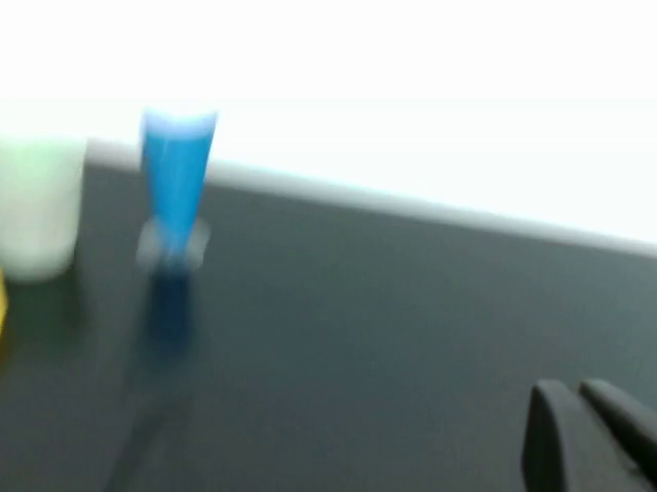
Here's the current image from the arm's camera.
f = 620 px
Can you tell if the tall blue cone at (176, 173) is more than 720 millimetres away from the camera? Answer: no
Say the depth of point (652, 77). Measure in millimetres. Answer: The camera is 578 millimetres from point (652, 77).
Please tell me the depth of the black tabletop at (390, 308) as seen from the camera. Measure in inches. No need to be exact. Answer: 20 inches.
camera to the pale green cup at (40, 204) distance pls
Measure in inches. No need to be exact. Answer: It's roughly 17 inches from the lens.
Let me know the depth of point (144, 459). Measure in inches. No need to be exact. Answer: Around 13 inches.
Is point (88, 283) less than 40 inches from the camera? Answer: yes
